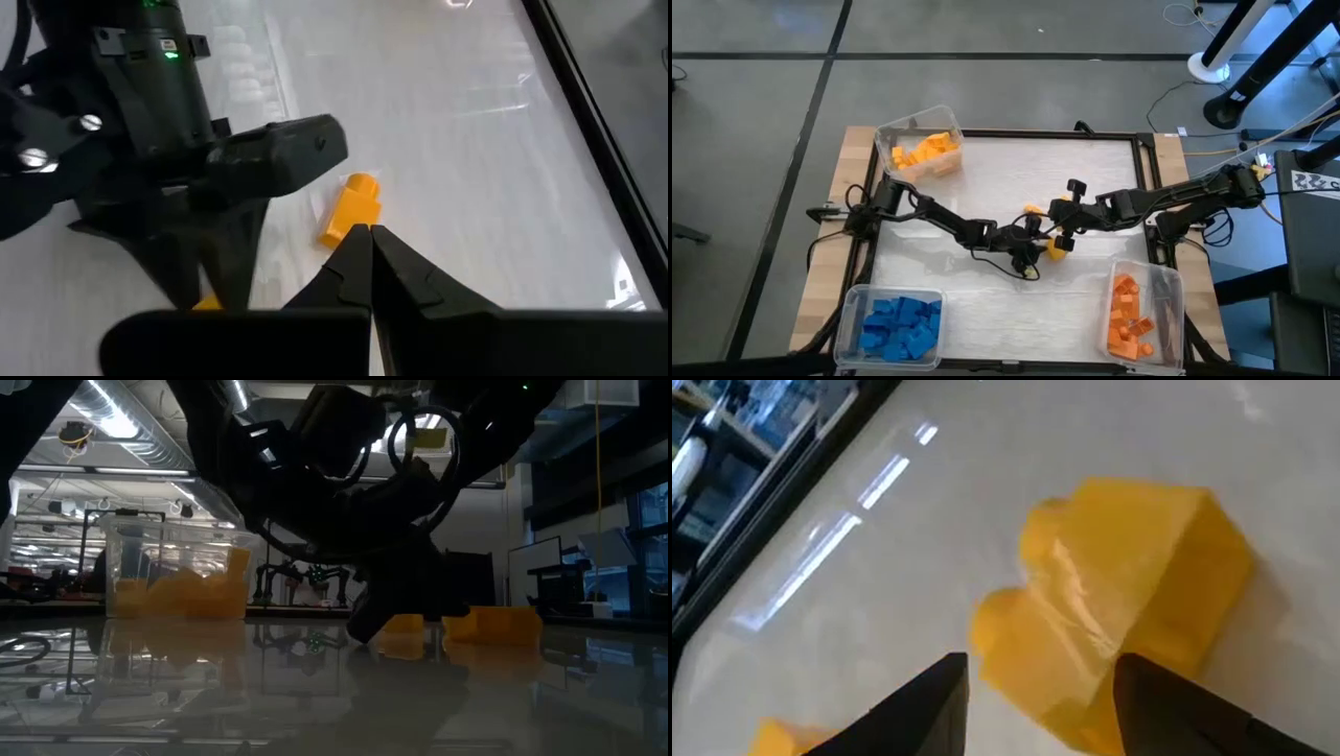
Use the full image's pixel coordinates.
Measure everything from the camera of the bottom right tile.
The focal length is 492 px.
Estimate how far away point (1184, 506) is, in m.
0.110
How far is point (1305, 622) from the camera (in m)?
0.111
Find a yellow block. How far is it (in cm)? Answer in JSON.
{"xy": [1129, 605], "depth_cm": 10.9}
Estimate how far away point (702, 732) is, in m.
0.357
